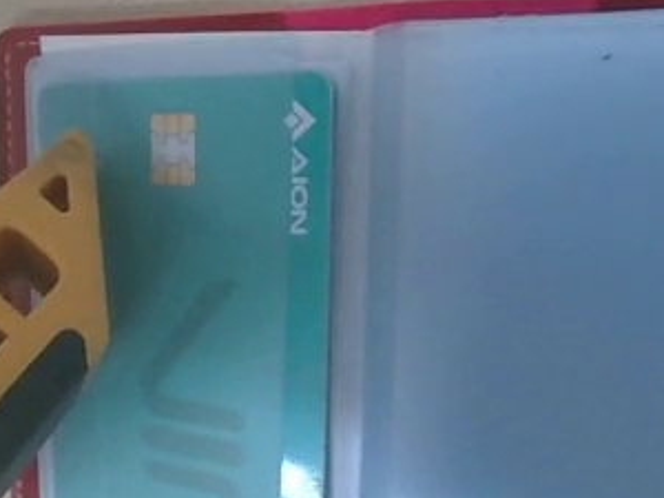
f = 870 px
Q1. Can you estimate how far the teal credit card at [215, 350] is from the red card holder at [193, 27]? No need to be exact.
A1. approximately 5cm

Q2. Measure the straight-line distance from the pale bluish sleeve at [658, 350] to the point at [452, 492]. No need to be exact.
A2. approximately 3cm

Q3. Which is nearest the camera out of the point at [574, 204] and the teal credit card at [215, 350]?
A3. the point at [574, 204]

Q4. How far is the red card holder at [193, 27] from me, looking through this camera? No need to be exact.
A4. approximately 14cm

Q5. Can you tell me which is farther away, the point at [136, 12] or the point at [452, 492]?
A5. the point at [136, 12]

